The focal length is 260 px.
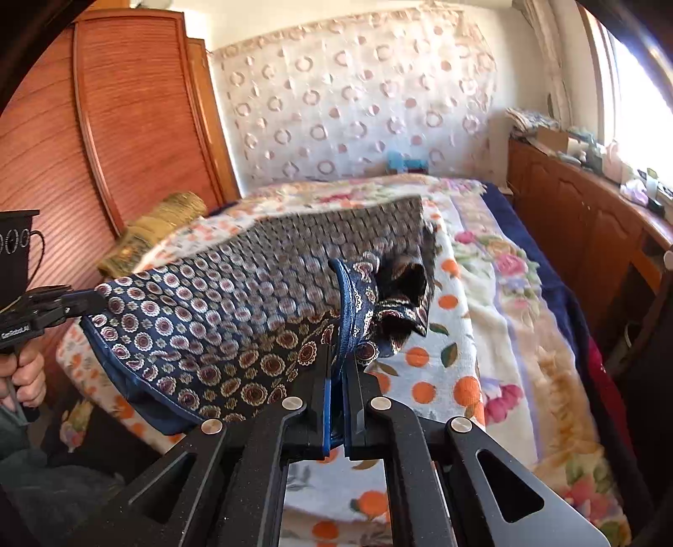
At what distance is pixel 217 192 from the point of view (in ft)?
4.340

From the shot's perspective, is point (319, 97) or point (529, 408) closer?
point (529, 408)

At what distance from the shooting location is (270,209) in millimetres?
1220

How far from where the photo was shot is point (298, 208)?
1.204 m

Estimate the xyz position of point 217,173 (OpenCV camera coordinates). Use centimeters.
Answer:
(-68.8, -65.9, 129.7)

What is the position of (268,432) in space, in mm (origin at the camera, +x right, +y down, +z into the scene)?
(-19, 40, 64)

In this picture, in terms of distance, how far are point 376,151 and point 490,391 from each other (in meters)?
1.910

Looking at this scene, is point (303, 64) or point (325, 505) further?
point (303, 64)

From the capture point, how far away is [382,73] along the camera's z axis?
140.3cm

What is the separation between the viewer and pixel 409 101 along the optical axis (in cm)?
150.7

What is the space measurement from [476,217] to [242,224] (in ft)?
2.865

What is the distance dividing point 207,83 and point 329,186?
1585mm

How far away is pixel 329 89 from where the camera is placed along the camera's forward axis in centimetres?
156.3

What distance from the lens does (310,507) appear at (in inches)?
5.02

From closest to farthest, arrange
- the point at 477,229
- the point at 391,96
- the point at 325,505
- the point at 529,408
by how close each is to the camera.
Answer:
the point at 325,505 → the point at 529,408 → the point at 477,229 → the point at 391,96

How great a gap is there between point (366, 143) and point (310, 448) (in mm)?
2109

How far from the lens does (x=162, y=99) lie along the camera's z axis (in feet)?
2.584

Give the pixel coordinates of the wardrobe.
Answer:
[126,126]

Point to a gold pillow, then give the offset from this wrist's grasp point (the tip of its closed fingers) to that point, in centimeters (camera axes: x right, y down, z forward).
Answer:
(160,227), offset (-37.7, -16.5, 32.7)
